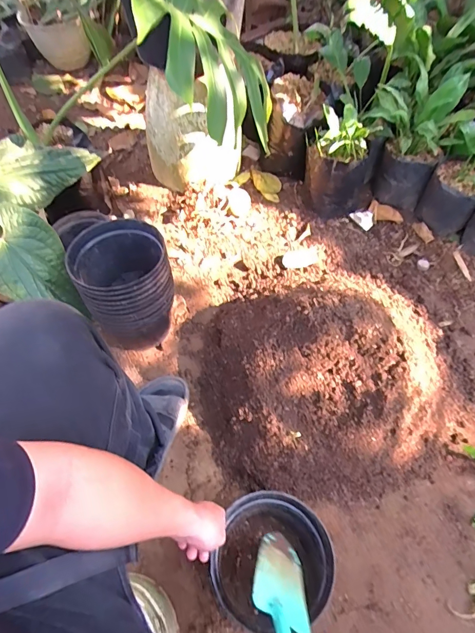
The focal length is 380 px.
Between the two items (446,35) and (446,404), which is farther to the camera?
(446,35)

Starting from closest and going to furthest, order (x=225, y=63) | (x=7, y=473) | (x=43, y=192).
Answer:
(x=7, y=473)
(x=225, y=63)
(x=43, y=192)

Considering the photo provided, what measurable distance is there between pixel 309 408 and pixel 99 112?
3.910 feet

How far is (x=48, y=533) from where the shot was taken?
1.017 ft

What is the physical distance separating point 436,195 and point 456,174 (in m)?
0.06

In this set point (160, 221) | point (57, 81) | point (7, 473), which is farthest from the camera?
point (57, 81)

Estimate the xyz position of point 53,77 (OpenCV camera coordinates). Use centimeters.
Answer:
(-65.2, -84.9, 133.6)

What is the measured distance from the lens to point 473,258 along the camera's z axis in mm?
970

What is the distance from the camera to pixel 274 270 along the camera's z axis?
3.098 ft

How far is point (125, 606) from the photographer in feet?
1.20

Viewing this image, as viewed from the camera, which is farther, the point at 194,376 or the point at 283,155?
the point at 283,155

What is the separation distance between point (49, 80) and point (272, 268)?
1151mm

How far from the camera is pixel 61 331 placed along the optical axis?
402 millimetres

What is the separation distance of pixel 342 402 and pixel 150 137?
0.81m

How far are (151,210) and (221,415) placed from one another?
0.61m

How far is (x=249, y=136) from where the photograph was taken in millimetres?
1086

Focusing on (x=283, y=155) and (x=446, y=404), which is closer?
(x=446, y=404)

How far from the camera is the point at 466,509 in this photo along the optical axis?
0.69 m

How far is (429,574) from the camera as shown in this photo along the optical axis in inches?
25.37

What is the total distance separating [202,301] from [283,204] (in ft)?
1.26

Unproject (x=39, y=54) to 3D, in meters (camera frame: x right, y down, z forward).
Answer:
(-0.814, -1.079, 1.550)

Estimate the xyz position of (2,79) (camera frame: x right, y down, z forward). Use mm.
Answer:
(-634, -639, 1015)

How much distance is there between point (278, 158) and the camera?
3.516ft
